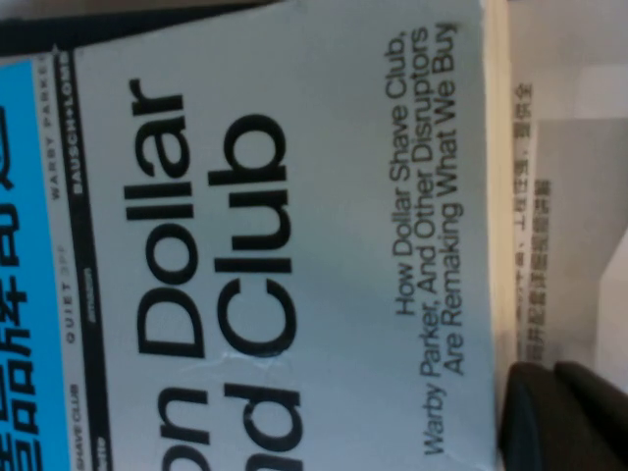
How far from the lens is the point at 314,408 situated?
0.459ft

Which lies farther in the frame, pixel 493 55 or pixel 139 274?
pixel 139 274

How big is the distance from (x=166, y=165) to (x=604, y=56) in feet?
0.344

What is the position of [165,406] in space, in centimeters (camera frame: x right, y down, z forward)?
(-3.8, 4.4, 16.0)

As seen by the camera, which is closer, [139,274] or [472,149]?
[472,149]

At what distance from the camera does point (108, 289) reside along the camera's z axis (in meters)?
0.164

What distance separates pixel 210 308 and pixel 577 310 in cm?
8.7

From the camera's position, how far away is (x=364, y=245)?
5.15 inches

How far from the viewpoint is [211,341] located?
15.1 centimetres

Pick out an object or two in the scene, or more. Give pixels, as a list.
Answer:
- grey cover (294,245)

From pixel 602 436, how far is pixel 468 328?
0.127 ft

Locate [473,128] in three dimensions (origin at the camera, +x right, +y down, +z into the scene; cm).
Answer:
(3.4, -2.3, 11.9)

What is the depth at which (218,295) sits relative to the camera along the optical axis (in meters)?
0.149

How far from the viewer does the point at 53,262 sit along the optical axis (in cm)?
17.2

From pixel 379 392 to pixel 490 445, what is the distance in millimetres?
25

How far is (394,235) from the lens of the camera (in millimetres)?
128

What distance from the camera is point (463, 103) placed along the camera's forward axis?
0.391ft

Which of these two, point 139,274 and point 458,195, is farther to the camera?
point 139,274
